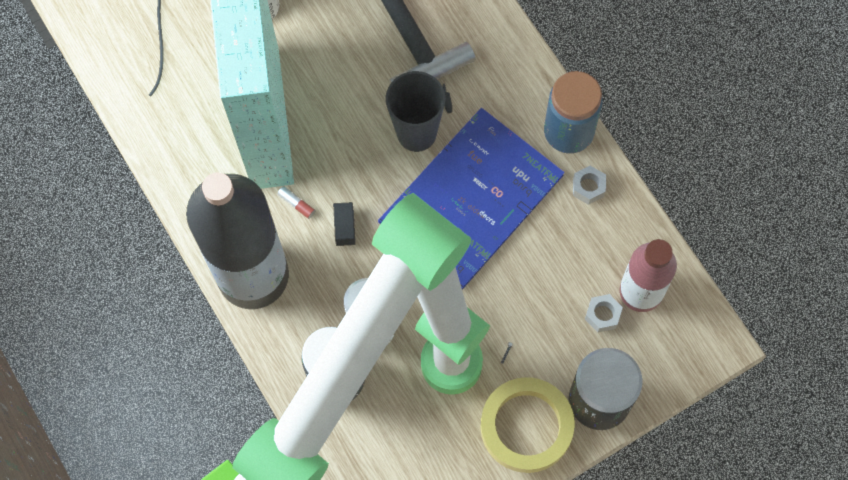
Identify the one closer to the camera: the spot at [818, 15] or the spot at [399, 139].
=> the spot at [399, 139]
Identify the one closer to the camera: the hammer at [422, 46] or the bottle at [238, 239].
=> the bottle
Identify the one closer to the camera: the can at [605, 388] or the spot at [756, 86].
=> the can at [605, 388]
